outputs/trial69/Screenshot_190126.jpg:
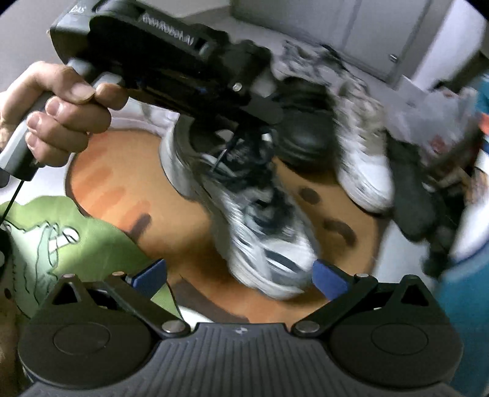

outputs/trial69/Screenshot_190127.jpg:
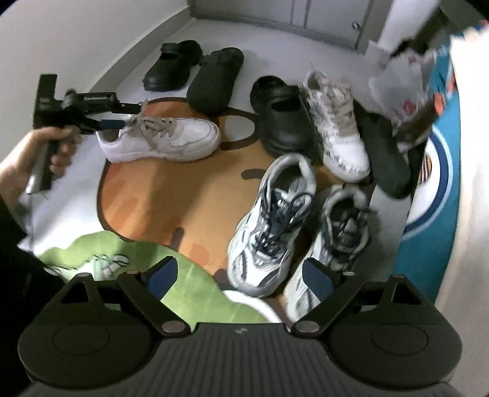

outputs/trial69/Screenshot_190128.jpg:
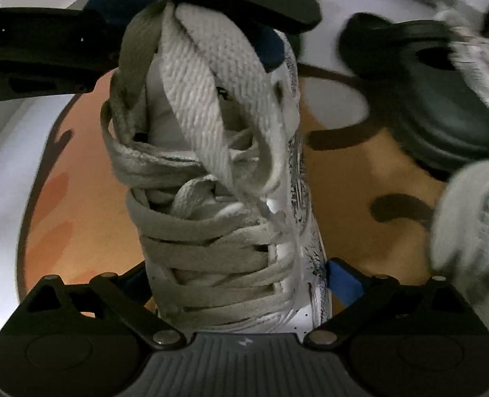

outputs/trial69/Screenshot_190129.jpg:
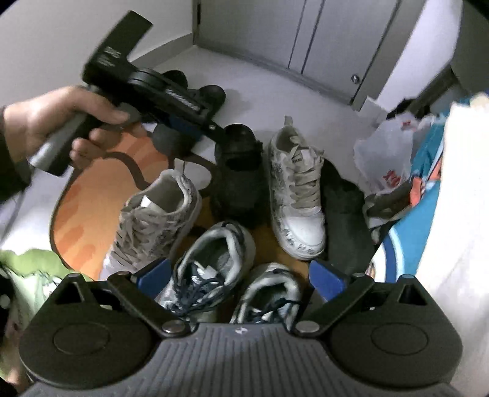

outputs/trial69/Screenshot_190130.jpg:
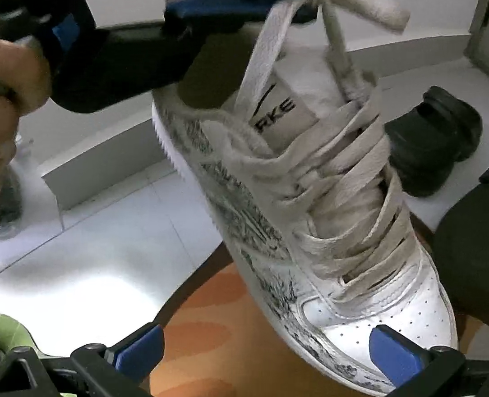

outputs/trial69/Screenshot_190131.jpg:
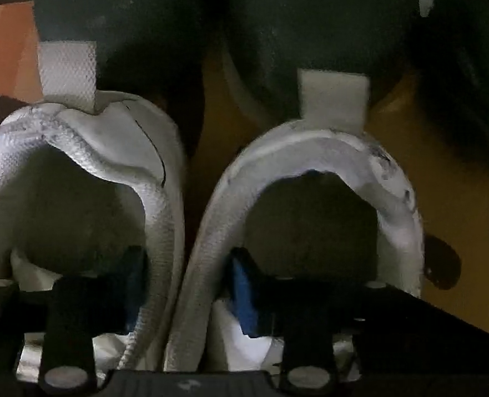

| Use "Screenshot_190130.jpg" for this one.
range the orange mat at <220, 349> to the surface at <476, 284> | 27 cm |
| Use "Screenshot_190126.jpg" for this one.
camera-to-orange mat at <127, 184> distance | 35 cm |
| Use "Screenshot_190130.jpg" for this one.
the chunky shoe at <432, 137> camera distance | 37 cm |
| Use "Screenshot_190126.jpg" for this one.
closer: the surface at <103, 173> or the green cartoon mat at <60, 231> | The green cartoon mat at <60, 231> |
